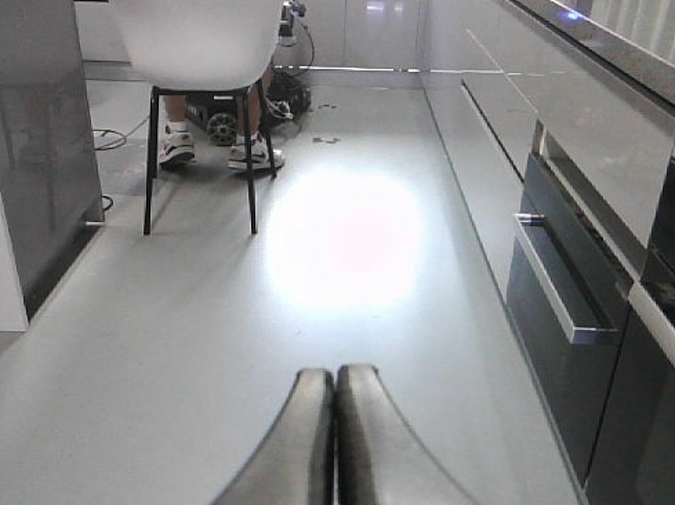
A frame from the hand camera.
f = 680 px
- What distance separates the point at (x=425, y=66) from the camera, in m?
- ~3.603 m
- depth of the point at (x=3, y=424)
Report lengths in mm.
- ~1431 mm
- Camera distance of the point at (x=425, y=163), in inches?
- ~111.7 in
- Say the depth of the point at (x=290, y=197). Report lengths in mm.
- ~2478 mm
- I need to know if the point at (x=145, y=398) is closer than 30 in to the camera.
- no
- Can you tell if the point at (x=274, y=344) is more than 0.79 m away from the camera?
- yes
